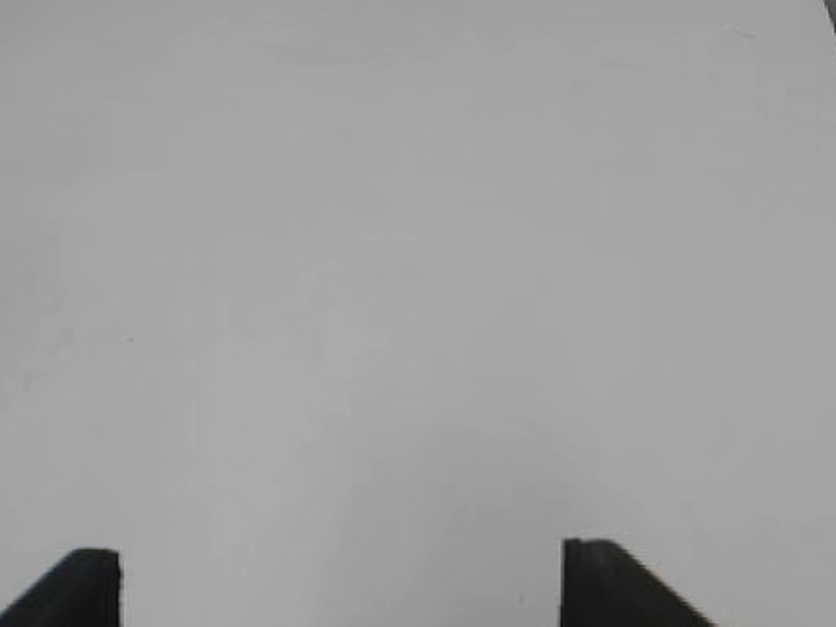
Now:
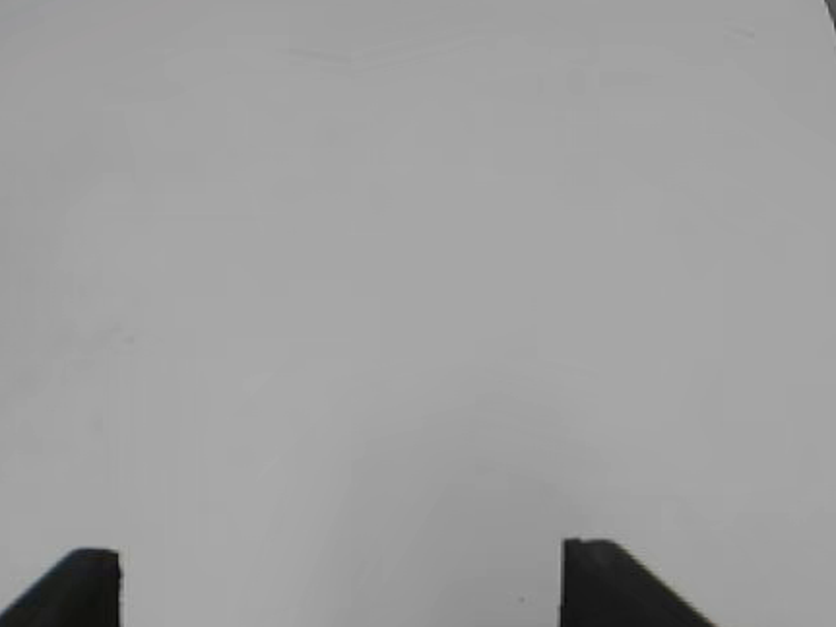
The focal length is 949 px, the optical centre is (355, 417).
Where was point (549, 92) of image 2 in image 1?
[549, 92]
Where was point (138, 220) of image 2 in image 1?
[138, 220]
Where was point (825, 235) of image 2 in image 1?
[824, 235]
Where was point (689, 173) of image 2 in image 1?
[688, 173]
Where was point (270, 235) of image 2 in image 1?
[270, 236]
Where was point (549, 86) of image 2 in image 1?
[549, 86]
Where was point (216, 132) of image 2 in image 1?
[216, 133]
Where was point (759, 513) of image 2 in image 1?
[758, 513]
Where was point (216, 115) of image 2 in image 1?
[216, 115]
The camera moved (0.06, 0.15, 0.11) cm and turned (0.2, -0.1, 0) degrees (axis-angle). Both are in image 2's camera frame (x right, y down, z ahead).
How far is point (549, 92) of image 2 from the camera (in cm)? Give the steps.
Same point in image 1: (549, 92)
Lens distortion: small
With the camera's turn undone = (549, 92) rotated by (-0.2, 0.1, 0) degrees = (550, 96)
Parallax in y = 96 - 92 = 4 px, too small to triangulate
Estimated depth ≈ 54.4 cm
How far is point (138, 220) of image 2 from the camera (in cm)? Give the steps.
Same point in image 1: (138, 220)
Lens distortion: small
With the camera's turn undone = (138, 220) rotated by (-0.2, 0.1, 0) degrees = (140, 224)
Parallax in y = 224 - 220 = 4 px, too small to triangulate
Estimated depth ≈ 48.2 cm
